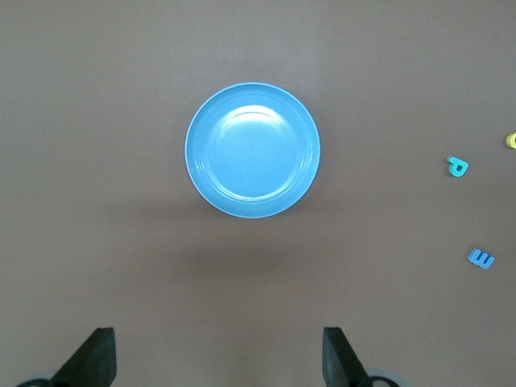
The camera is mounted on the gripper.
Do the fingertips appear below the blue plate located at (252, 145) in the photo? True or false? true
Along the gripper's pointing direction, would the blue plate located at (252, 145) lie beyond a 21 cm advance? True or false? true
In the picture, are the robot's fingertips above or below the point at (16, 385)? above
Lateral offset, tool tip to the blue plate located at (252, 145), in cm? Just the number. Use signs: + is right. +2.5
